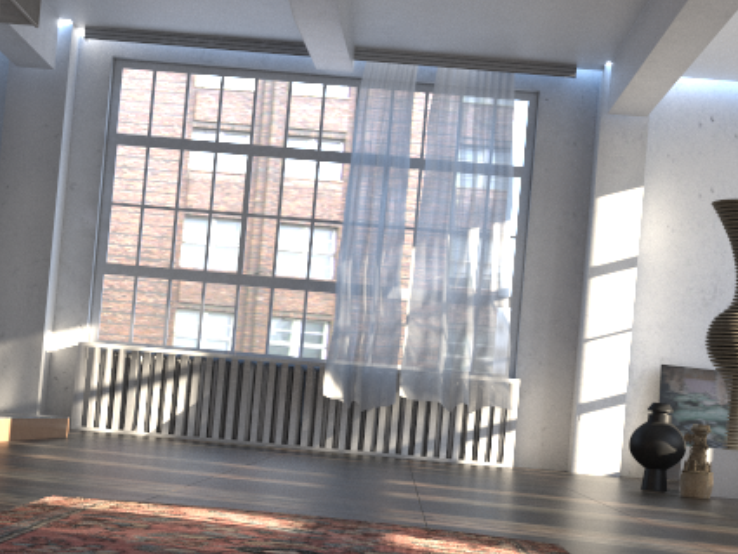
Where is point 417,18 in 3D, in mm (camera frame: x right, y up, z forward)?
(432, 2309, 13944)

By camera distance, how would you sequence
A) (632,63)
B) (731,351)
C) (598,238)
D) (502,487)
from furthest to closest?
(598,238), (632,63), (731,351), (502,487)

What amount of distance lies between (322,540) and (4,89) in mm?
11780

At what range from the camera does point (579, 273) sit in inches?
603

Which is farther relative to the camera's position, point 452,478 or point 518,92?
point 518,92

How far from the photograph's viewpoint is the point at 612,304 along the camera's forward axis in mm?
14907

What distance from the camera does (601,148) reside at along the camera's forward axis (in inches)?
592

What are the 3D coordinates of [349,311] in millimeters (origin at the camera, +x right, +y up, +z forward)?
(-187, -341, 14972)

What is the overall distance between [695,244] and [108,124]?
5971 millimetres

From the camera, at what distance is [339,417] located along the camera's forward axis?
1490 centimetres

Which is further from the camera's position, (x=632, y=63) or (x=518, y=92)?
(x=518, y=92)

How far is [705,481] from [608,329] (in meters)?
3.90

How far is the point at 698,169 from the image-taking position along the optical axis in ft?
50.5

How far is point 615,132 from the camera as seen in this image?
593 inches

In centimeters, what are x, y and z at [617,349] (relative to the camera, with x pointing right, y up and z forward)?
(240, -71, 1486)

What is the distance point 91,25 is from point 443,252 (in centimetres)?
413

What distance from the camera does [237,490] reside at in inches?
281

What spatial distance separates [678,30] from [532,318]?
4304mm

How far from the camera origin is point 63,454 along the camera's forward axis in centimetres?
936

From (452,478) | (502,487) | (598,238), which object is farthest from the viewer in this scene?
(598,238)

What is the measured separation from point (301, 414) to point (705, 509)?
645cm

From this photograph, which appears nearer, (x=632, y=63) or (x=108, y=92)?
(x=632, y=63)

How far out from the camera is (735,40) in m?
13.8
